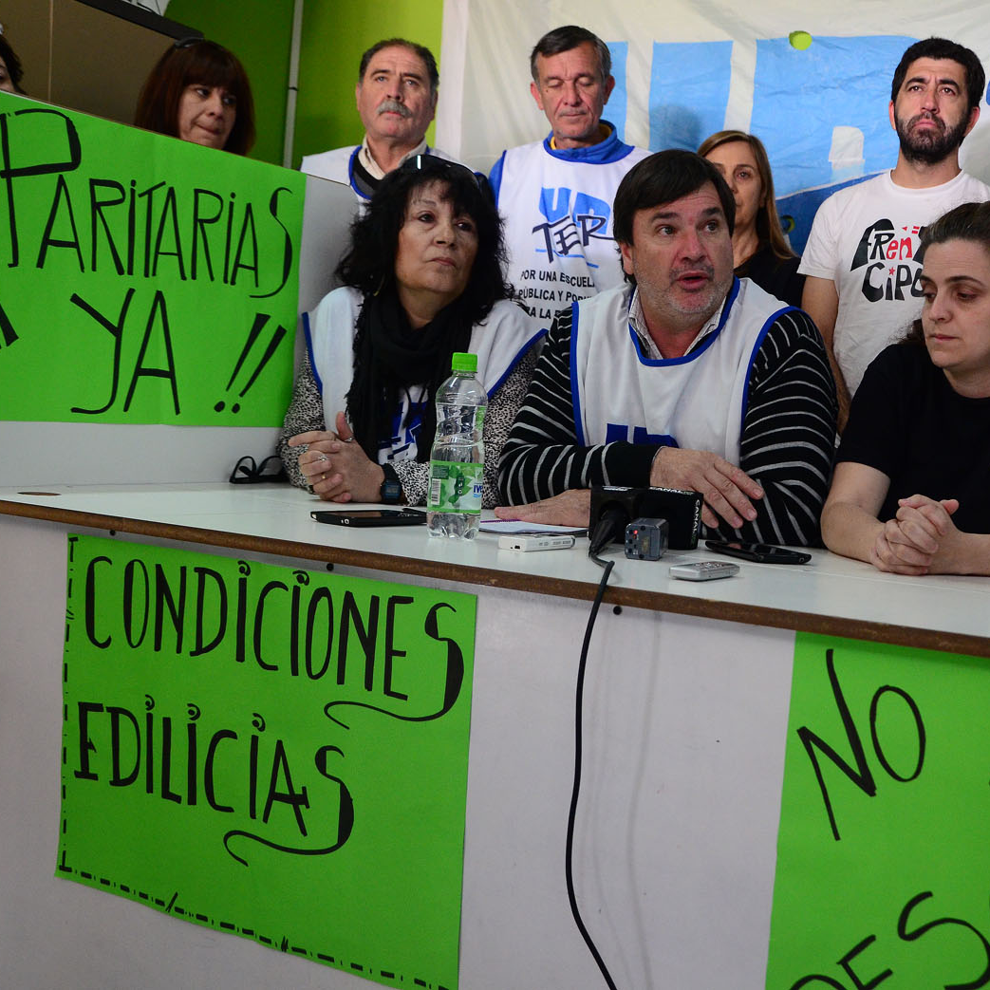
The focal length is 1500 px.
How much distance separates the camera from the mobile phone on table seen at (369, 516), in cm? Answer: approx. 189.3 centimeters
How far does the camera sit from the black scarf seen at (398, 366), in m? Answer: approx. 2.388 meters
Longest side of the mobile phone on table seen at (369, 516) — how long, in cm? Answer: approx. 14.8 centimeters
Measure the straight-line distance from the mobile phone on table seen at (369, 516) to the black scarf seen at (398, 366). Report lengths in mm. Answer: approx. 550 millimeters
